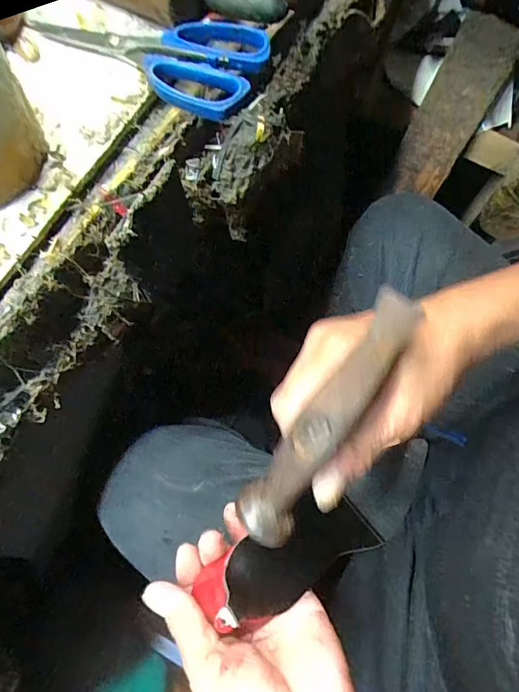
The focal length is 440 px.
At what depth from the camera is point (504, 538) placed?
10.03 inches

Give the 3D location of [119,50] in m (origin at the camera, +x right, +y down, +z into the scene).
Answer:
(-0.098, -0.208, 0.313)

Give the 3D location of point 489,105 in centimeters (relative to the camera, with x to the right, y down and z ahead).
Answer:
(33.8, -35.3, 65.3)

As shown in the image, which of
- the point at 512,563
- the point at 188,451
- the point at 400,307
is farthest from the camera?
the point at 188,451

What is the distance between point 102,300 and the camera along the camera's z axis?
299 millimetres

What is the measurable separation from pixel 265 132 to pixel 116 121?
109 millimetres

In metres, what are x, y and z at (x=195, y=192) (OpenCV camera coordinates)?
(-0.048, -0.116, 0.336)

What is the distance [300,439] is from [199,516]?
0.17 meters

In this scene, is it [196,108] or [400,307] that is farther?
[196,108]

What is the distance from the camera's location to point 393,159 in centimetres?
67.3

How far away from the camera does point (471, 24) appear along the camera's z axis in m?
0.61

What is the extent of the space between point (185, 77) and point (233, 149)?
57 mm

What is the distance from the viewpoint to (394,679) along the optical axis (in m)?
0.32

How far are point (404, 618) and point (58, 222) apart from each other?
0.37m

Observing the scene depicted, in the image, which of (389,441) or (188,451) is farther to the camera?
(188,451)

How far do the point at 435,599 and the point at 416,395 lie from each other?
0.540ft

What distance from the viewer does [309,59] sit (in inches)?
15.74

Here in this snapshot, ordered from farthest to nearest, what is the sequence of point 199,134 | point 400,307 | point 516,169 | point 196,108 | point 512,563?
point 516,169
point 199,134
point 196,108
point 512,563
point 400,307

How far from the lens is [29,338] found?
0.885 ft

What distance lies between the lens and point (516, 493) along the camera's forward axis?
262 millimetres

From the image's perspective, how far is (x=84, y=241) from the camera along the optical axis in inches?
11.10

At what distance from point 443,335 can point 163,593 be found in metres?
0.23

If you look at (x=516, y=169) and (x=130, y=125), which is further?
(x=516, y=169)
